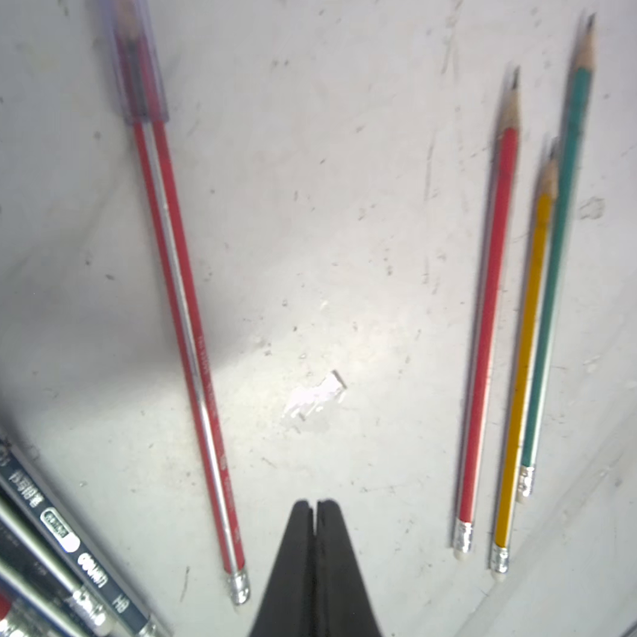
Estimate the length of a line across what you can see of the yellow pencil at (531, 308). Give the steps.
True size ~ 18.2 cm
Edge pixels: (496, 573), (553, 147)
Size in pixels = sqrt((553 - 496)**2 + (573 - 147)**2) = 430 px
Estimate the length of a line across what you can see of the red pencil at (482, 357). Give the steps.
True size ~ 18.9 cm
Edge pixels: (460, 553), (515, 69)
Size in pixels = sqrt((515 - 460)**2 + (553 - 69)**2) = 487 px
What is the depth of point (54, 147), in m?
0.098
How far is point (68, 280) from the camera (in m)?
0.106
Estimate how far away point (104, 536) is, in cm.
12.6
